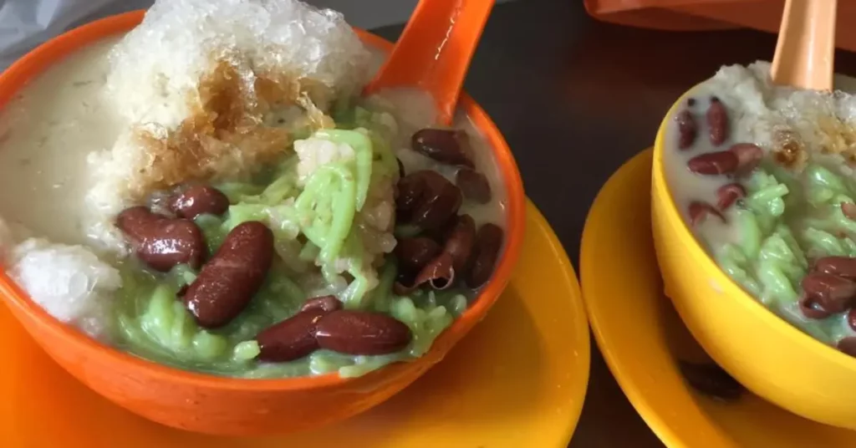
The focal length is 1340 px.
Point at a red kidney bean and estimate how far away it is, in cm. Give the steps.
Position in the image: (231, 276)
Endpoints: (198, 323), (264, 226)
Size in pixels = √((264 − 198)² + (323 − 226)²) = 117 px
Real size ≈ 1.9 cm
Distance = focal length × real size / size in pixels = 1340 × 1.9 / 117 = 21.8 cm
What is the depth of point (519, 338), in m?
0.267
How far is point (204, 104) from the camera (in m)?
0.236
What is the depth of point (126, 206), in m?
0.228
